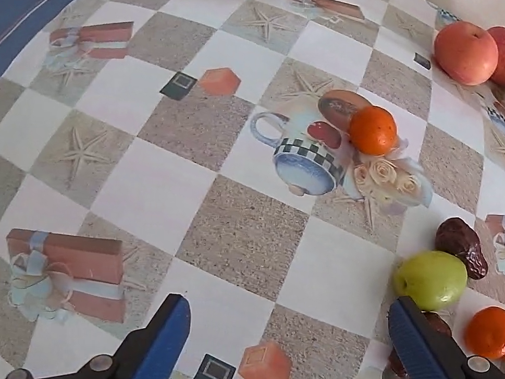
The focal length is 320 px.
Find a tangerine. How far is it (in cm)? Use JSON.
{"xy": [372, 130], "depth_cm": 20.9}
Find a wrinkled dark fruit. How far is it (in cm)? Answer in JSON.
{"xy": [456, 239], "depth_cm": 19.5}
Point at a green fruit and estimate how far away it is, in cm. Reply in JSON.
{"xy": [432, 278], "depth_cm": 17.6}
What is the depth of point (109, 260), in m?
0.173
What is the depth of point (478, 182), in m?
0.247
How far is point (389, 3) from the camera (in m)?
0.326
